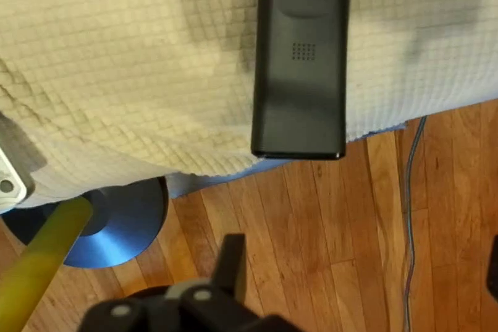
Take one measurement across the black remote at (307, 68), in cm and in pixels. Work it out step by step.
True size ≈ 4.8 cm
Edge pixels: (255, 67), (346, 70)
Apparent size = √((346 − 255)² + (70 − 67)²) = 91 px
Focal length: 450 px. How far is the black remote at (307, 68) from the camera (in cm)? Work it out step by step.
Depth = focal length × true size ÷ apparent size = 450 × 4.8 ÷ 91 = 23.7 cm
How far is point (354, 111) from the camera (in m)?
0.30
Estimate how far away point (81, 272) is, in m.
1.07
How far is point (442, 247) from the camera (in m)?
1.12
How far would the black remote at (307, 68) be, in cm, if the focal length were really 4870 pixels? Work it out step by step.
Depth = focal length × true size ÷ apparent size = 4870 × 4.8 ÷ 91 = 256.9 cm
